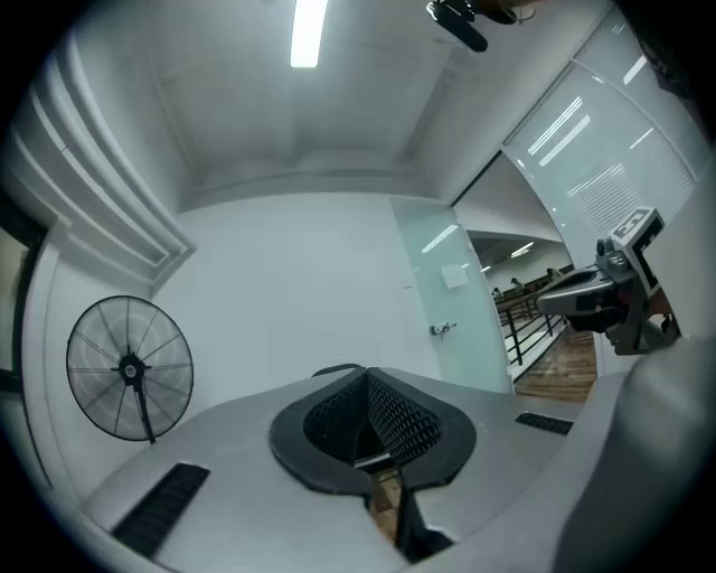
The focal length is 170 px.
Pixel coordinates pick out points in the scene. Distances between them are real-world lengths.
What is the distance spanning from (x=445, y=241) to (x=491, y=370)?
1399mm

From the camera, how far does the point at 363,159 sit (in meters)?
2.084

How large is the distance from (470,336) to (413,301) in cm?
64.8

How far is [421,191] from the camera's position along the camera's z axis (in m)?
2.210

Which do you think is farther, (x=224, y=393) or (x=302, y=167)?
(x=302, y=167)

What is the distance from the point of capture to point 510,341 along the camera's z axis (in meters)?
2.021

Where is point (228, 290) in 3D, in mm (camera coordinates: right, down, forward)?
(-1041, 39, 1139)

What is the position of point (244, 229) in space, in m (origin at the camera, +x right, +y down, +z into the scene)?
(-1.053, -0.505, 1.319)

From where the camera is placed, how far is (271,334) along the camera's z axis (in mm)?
1113

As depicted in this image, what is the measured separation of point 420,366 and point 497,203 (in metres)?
3.097

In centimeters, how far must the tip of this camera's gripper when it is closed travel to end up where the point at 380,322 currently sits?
122.1

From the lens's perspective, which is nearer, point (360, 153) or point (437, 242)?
point (437, 242)

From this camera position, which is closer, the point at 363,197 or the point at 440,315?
the point at 440,315

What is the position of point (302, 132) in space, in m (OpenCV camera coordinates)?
(-0.728, -1.921, 1.630)

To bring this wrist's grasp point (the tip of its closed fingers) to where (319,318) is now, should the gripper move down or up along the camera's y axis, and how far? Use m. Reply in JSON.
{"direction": "down", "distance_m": 0.191}

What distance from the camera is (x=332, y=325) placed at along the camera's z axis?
1.223 metres

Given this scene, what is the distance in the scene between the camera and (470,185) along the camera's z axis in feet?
5.464

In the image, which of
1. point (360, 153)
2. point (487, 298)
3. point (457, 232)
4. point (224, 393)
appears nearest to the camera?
point (224, 393)

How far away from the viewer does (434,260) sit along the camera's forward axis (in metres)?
1.561

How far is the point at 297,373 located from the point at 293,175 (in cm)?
215.6

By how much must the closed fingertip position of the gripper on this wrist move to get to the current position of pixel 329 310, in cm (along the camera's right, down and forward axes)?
(-24.3, 13.6, 114.2)

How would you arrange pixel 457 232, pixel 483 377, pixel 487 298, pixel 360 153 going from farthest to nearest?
pixel 360 153 → pixel 457 232 → pixel 487 298 → pixel 483 377

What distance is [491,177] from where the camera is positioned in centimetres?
207.5

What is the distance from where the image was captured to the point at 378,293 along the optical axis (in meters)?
1.373

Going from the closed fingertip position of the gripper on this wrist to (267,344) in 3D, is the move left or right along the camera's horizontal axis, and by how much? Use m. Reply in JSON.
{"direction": "left", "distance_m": 0.670}

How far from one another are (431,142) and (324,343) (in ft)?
9.662

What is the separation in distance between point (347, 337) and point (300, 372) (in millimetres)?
417
